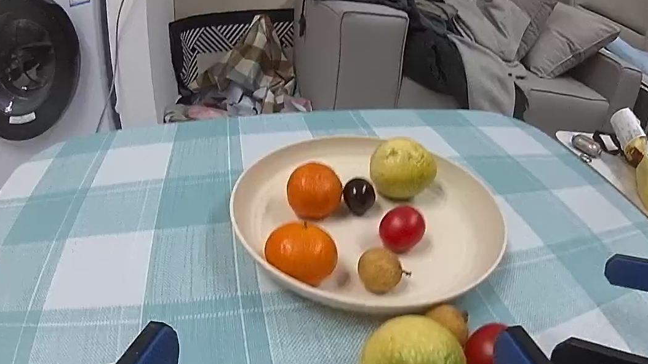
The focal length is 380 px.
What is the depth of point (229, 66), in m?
1.612
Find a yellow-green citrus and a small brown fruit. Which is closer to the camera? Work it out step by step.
Yellow-green citrus: at (402, 168), depth ~ 34.1 cm
Small brown fruit: at (379, 269), depth ~ 26.7 cm
Depths: 26.7 < 34.1
Closer: small brown fruit
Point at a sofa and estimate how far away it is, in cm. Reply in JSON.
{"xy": [351, 54], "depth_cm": 107.8}
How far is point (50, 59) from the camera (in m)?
0.994
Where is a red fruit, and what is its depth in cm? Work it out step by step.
Position in the image: (402, 227)
Edge pixels: (386, 213), (417, 244)
Apparent size = sqrt((417 - 386)**2 + (244 - 213)**2) = 44 px
Physical size ~ 3.5 cm
Depth = focal length * physical size / apparent size = 380 * 3.5 / 44 = 30.2 cm
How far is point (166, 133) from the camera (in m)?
0.476
